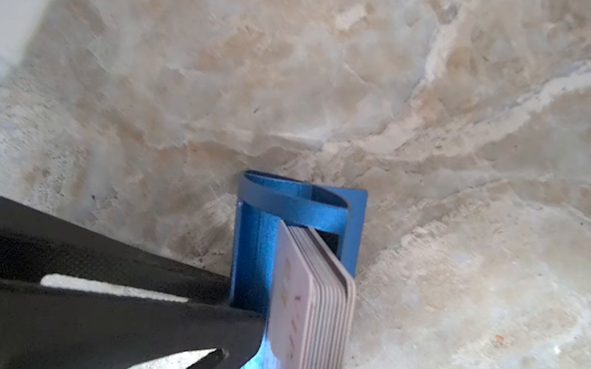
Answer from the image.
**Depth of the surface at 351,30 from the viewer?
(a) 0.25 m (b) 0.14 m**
b

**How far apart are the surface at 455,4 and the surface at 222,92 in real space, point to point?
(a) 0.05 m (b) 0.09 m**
b

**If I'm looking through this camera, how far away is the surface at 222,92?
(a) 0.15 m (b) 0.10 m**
a

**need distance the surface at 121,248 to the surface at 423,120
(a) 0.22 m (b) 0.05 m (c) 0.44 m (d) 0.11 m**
d

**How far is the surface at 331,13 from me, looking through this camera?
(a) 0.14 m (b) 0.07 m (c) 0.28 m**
a

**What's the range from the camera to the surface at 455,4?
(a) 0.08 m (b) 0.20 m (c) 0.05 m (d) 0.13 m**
d

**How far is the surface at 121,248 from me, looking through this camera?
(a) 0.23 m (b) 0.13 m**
b

